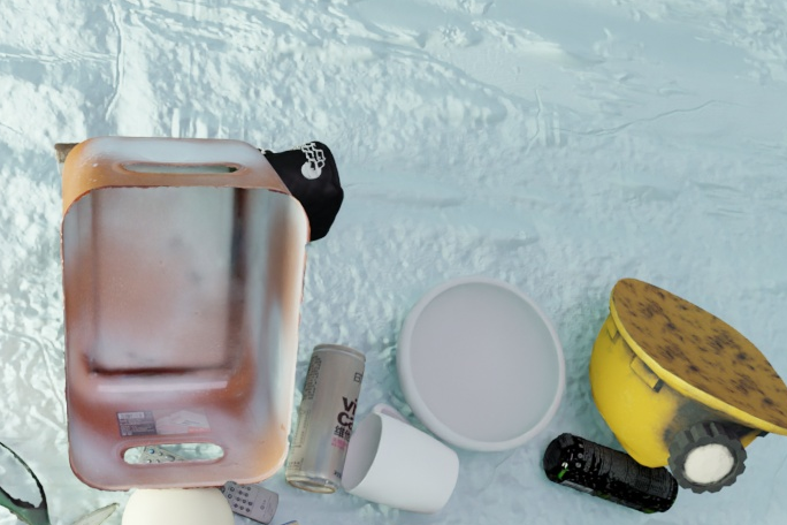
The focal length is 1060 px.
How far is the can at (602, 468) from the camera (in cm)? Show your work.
Edge pixels: (544, 452), (676, 497)
Actual span ~ 14.4 cm
Span in pixels = sqrt((676 - 544)**2 + (497 - 452)**2) = 139 px
Depth = focal length * actual span / span in pixels = 1060 * 14.4 / 139 = 109.8 cm
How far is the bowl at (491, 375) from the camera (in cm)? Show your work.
Edge pixels: (480, 278), (480, 452)
Actual span ~ 17.3 cm
Span in pixels = 452 - 278 = 174 px
Depth = focal length * actual span / span in pixels = 1060 * 17.3 / 174 = 105.4 cm
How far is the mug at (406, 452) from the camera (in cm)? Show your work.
Edge pixels: (349, 443), (457, 479)
Actual span ~ 11.0 cm
Span in pixels = sqrt((457 - 349)**2 + (479 - 443)**2) = 114 px
Depth = focal length * actual span / span in pixels = 1060 * 11.0 / 114 = 102.3 cm
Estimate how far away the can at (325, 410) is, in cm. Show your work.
Edge pixels: (342, 345), (308, 491)
Actual span ~ 14.2 cm
Span in pixels = sqrt((342 - 308)**2 + (491 - 345)**2) = 150 px
Depth = focal length * actual span / span in pixels = 1060 * 14.2 / 150 = 100.3 cm
